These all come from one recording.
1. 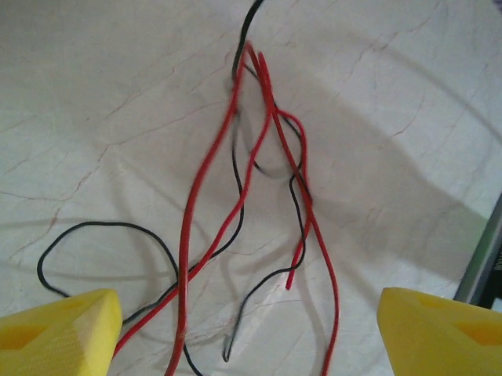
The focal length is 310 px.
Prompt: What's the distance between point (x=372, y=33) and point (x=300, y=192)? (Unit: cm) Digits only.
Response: 15.6

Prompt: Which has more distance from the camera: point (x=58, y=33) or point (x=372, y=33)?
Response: point (x=372, y=33)

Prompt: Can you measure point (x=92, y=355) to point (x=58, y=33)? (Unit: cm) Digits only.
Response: 16.3

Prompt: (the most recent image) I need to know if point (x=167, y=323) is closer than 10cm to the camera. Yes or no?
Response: no

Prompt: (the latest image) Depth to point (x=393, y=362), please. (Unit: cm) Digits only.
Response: 8.6

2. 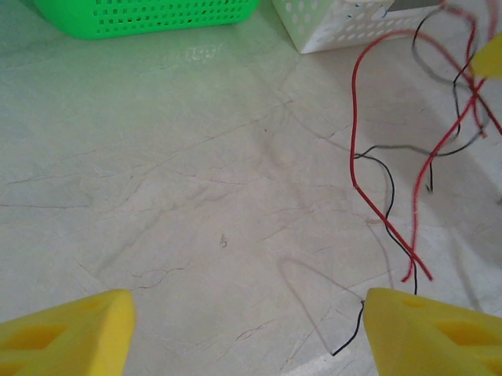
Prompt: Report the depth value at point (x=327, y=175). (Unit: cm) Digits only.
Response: 29.6

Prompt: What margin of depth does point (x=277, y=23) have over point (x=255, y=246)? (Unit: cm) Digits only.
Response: 8.7

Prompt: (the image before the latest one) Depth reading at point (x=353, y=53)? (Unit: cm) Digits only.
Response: 24.0

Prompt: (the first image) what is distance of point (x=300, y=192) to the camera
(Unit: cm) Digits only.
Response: 20.1

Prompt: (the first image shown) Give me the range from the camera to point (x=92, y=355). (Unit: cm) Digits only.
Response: 7.8

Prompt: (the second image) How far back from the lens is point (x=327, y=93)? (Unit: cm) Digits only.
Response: 33.0

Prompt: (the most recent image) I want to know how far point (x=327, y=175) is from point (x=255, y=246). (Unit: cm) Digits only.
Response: 10.2

